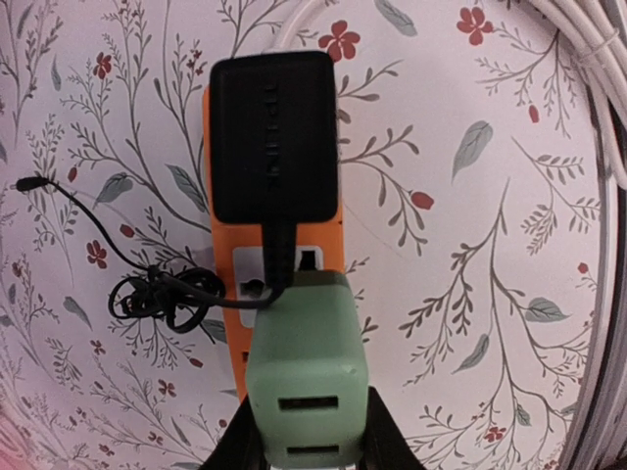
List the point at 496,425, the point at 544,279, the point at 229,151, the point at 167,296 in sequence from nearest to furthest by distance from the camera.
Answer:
1. the point at 229,151
2. the point at 167,296
3. the point at 544,279
4. the point at 496,425

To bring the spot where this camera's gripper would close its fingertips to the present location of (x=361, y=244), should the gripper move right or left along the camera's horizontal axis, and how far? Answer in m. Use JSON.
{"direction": "right", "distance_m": 0.022}

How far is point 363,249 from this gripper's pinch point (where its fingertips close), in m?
0.07

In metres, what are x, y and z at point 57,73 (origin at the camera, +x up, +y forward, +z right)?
(0.091, 0.141, -0.148)

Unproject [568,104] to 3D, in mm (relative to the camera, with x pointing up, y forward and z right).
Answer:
(62, 122, 126)

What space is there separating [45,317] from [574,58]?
14.21 inches

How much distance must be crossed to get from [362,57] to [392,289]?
4.15 inches

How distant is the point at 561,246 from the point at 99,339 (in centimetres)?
27.6

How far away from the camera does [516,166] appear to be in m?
0.13

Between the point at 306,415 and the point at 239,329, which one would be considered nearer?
the point at 306,415

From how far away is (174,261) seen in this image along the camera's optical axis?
6.28 inches

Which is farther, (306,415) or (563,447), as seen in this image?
(563,447)

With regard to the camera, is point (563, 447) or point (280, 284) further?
point (563, 447)

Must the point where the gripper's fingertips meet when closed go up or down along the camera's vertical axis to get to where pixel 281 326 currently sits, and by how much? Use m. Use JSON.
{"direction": "up", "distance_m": 0.031}

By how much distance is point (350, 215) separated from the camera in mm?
146

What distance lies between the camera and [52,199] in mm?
159

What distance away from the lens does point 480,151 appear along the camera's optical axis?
0.436 feet

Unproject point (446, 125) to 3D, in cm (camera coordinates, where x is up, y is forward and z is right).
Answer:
(4.5, 13.2, 5.9)

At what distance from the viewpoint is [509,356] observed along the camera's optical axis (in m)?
0.15

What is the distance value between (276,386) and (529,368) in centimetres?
17.2

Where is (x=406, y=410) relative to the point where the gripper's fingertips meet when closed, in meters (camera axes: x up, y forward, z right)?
(-0.052, 0.076, 0.054)

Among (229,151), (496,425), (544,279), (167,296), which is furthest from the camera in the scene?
(496,425)

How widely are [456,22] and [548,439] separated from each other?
27.4 centimetres

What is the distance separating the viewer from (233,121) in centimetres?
6.2

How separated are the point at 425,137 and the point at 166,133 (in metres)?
0.12

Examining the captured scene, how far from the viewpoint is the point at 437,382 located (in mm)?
162

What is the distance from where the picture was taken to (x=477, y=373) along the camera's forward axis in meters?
0.16
